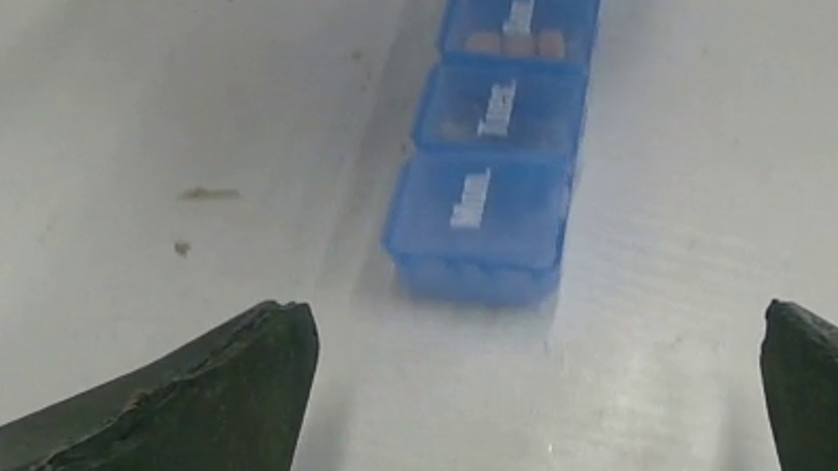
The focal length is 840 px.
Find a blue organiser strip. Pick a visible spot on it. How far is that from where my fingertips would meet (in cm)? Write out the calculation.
Where the fingertips would meet: at (531, 323), depth ≈ 14.9 cm
Blue organiser strip: at (476, 225), depth ≈ 18.1 cm
Forward = object depth − fingertip depth = 18.1 − 14.9 = 3.2 cm
Right of the fingertips ≈ -1.2 cm
Down from the fingertips ≈ -1.7 cm
Total distance = √(forward² + right² + down²) = √(3.2² + (-1.2)² + (-1.7)²) = 3.8 cm
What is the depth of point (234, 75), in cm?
23.5
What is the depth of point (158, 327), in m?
0.196
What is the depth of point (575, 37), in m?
0.210
